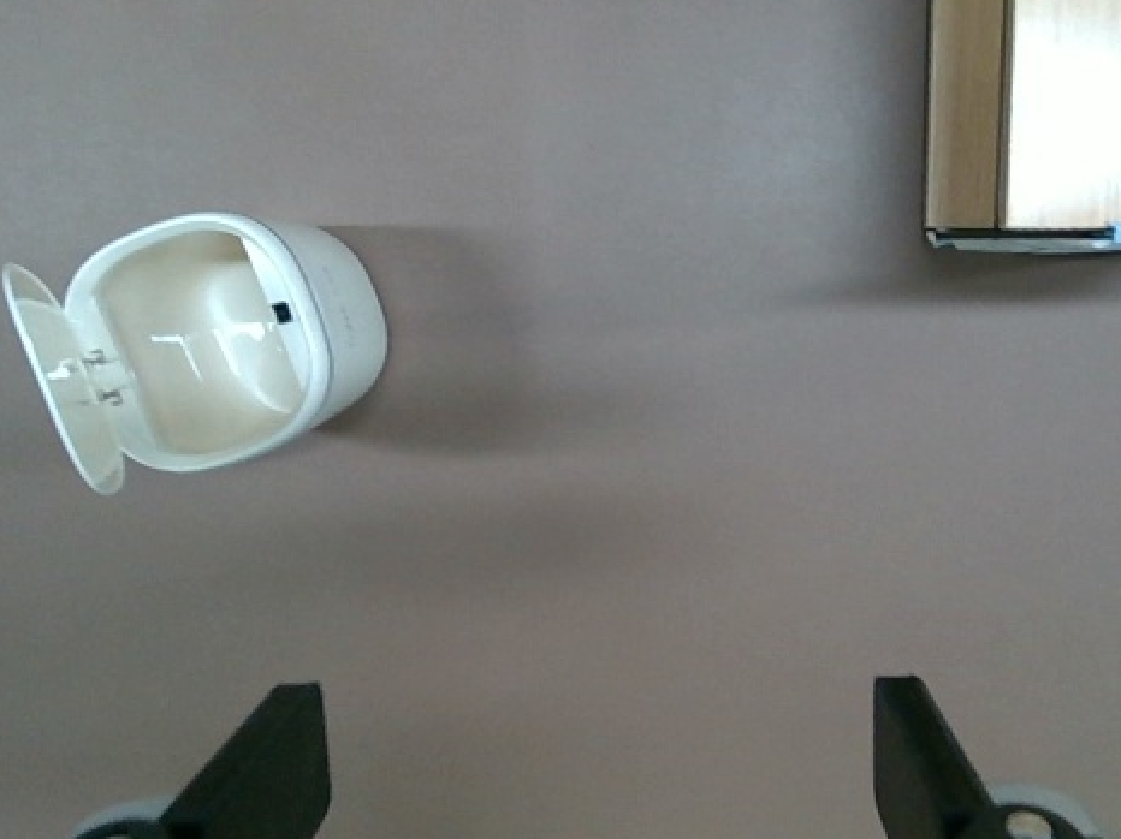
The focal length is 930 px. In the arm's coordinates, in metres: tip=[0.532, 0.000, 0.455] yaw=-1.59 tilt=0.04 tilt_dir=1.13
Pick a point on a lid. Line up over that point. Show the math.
Lid: at (63, 378)
Where the gripper would land: (681, 356)
Gap right in the image ≈ -0.289 m
Gap up in the image ≈ 0.013 m (measured in the arm's xy plane; from this camera angle, the point appears below the landing spot)
Image right, in the arm's axes = (cos(yaw), sin(yaw)) = (cos(-1.59), sin(-1.59)) = (-0.019, -1.000)
Image up, in the arm's axes = (-sin(yaw), cos(yaw)) = (1.000, -0.019)
Move = gap right * image right + gap up * image up = -0.289 * (-0.019, -1.000) + 0.013 * (1.000, -0.019) = (0.018, 0.289) m
New position = tip + move = (0.532, 0.000) + (0.018, 0.289) = (0.550, 0.289) m
Distance to move = sqrt(0.018^2 + 0.289^2) = 0.290 m
Already lined up (within 0.02 m)? 0.290 >= 0.02, so no
